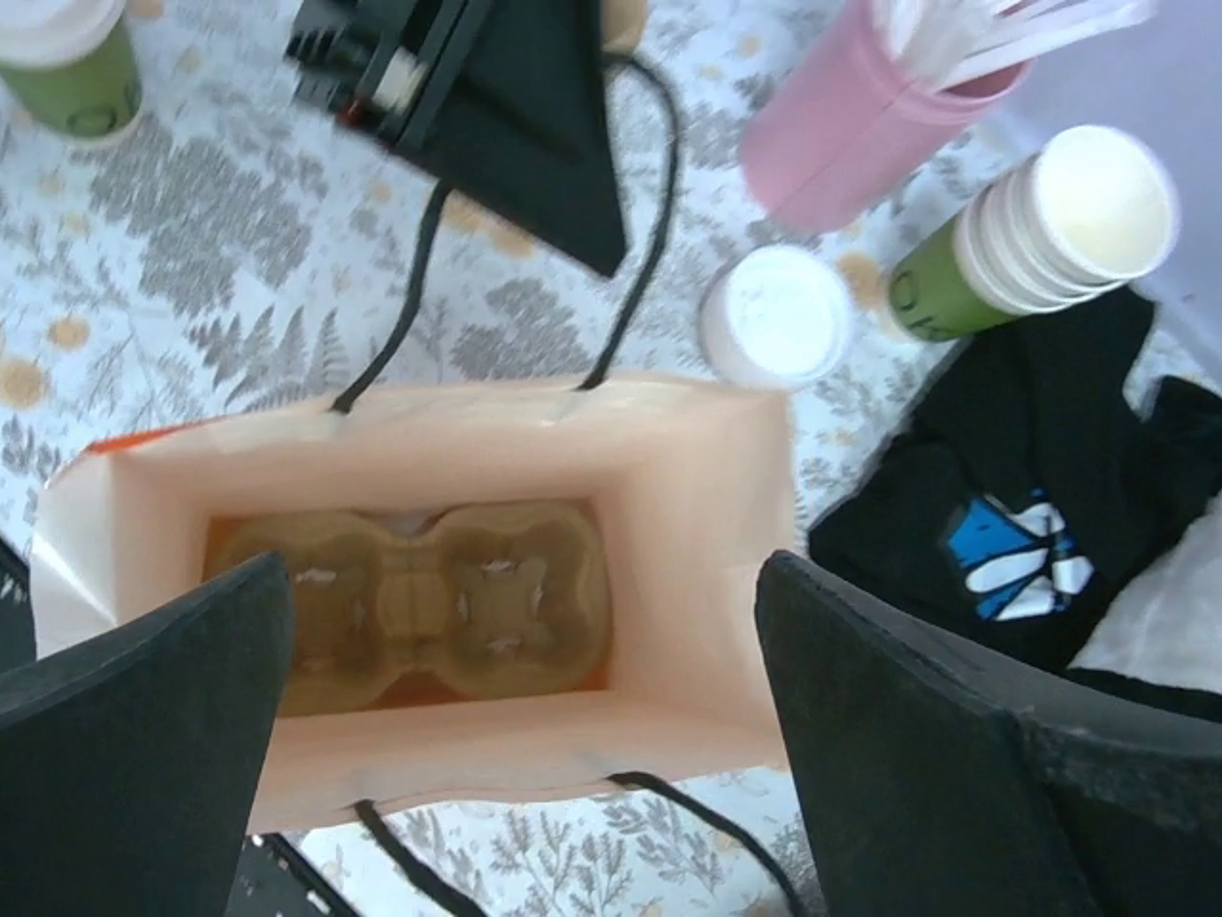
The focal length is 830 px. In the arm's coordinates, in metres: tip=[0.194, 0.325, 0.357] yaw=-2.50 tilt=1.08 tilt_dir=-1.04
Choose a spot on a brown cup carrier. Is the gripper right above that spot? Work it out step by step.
Brown cup carrier: at (466, 602)
Where the gripper would land: (423, 612)
Offset right in the picture ~ 0.024 m
Offset up in the picture ~ 0.006 m
Picture right, in the arm's axes = (cos(yaw), sin(yaw)) = (cos(-2.50), sin(-2.50)) = (-0.801, -0.598)
Picture up, in the arm's axes = (-sin(yaw), cos(yaw)) = (0.598, -0.801)
Move = offset right * picture right + offset up * picture up = 0.024 * (-0.801, -0.598) + 0.006 * (0.598, -0.801) = (-0.016, -0.019) m
Target = tip + move = (0.194, 0.325) + (-0.016, -0.019) = (0.178, 0.306) m
Distance to move = sqrt((-0.016)**2 + (-0.019)**2) = 0.025 m
Lined up (within 0.02 m)? 0.025 >= 0.02, so no
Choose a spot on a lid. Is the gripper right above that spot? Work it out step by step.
Lid: at (774, 323)
Where the gripper would land: (423, 612)
Offset right in the picture ~ 0.221 m
Offset up in the picture ~ 0.181 m
Picture right, in the arm's axes = (cos(yaw), sin(yaw)) = (cos(-2.50), sin(-2.50)) = (-0.801, -0.598)
Picture up, in the arm's axes = (-sin(yaw), cos(yaw)) = (0.598, -0.801)
Move = offset right * picture right + offset up * picture up = 0.221 * (-0.801, -0.598) + 0.181 * (0.598, -0.801) = (-0.069, -0.277) m
Target = tip + move = (0.194, 0.325) + (-0.069, -0.277) = (0.125, 0.048) m
Distance to move = sqrt((-0.069)**2 + (-0.277)**2) = 0.285 m
Lined up (within 0.02 m)? 0.285 >= 0.02, so no
